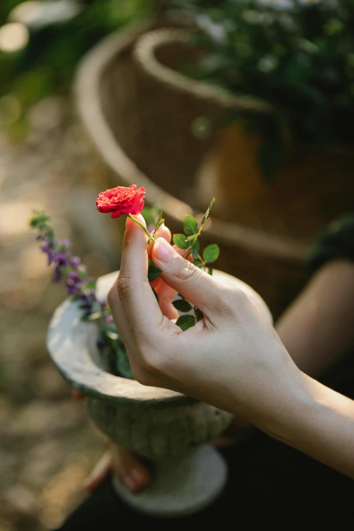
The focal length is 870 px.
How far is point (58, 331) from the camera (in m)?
0.60
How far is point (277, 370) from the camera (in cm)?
51.1
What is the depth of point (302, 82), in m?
0.82
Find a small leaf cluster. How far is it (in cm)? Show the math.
Pixel: (199, 262)
Endpoints: (185, 329), (213, 198)
Apparent size = √((213 - 185)² + (329 - 198)²) = 134 px
Actual size ≈ 8.3 cm
Depth = focal length × actual size / apparent size = 870 × 8.3 / 134 = 53.9 cm
